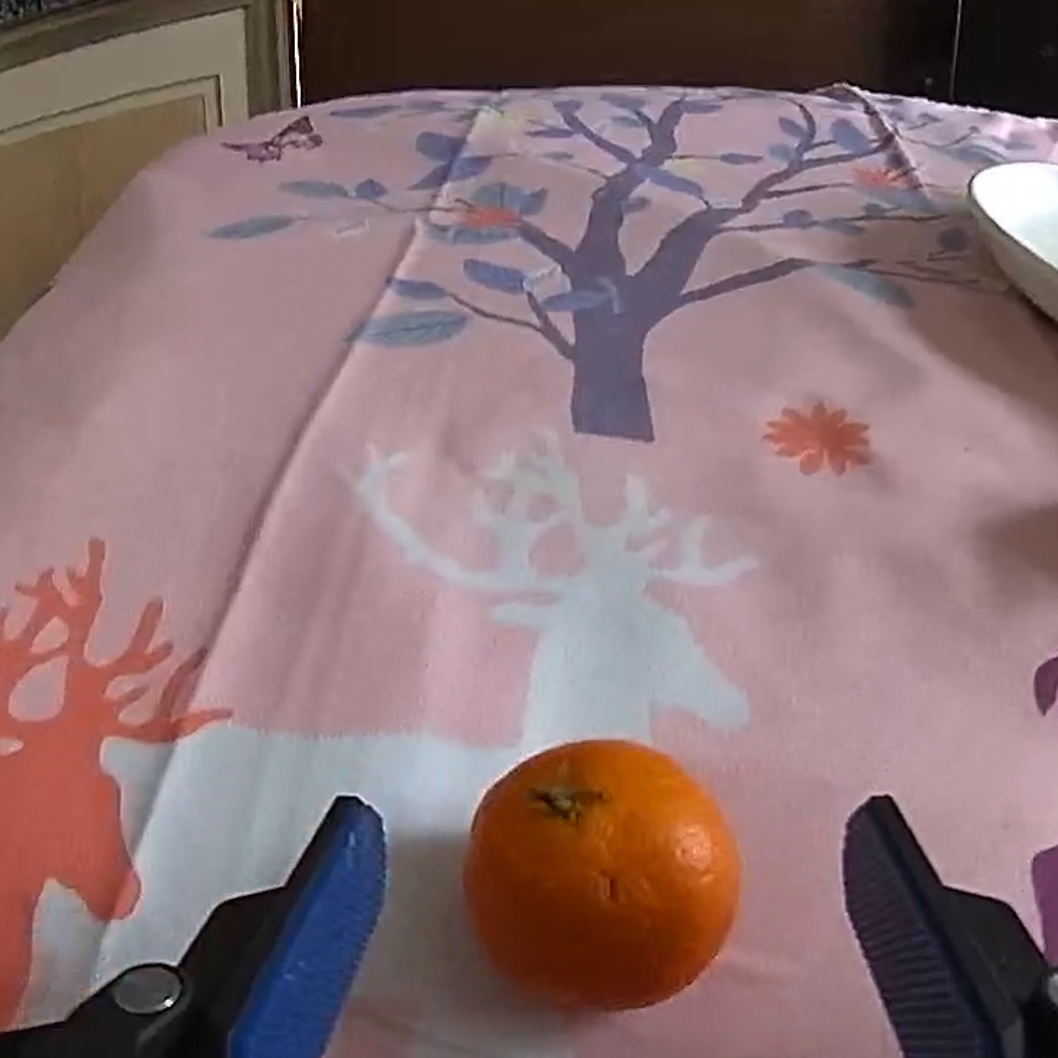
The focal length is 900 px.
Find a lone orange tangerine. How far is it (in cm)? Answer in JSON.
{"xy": [601, 896], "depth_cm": 12.2}
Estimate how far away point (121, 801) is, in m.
0.158
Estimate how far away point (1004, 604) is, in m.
0.216
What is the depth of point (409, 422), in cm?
25.7
